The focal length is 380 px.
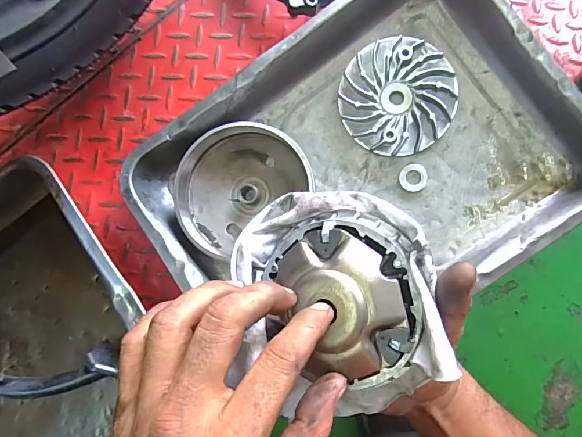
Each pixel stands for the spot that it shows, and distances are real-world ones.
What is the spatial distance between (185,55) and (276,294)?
0.33 m

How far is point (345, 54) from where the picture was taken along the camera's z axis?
38.8 centimetres

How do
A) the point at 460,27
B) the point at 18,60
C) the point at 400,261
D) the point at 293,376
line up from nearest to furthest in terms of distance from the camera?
1. the point at 293,376
2. the point at 400,261
3. the point at 18,60
4. the point at 460,27

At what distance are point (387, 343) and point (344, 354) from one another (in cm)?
2.6

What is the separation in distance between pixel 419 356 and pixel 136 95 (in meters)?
0.39

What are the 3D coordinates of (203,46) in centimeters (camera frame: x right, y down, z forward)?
(-9.4, -18.9, 42.4)

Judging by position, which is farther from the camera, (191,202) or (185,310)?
(191,202)

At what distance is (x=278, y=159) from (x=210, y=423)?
0.27 m

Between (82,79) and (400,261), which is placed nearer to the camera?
(400,261)

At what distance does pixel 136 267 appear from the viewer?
0.41m

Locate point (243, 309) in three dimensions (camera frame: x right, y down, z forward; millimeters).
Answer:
(-22, 44, 188)

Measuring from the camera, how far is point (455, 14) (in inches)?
14.43

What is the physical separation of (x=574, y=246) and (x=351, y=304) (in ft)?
1.45

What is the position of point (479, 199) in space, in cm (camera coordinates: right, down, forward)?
(18.7, -1.9, 36.4)

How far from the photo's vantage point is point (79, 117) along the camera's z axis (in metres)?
0.44

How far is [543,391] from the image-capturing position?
0.48 metres

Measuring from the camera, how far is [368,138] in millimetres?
378

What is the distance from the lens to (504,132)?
1.184 ft

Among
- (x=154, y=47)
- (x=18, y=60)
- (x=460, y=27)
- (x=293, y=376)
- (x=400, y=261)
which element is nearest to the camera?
(x=293, y=376)

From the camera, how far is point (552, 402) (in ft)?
1.58

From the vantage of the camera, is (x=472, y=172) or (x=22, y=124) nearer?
(x=472, y=172)

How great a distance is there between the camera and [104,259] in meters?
0.35

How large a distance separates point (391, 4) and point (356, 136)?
0.447 feet
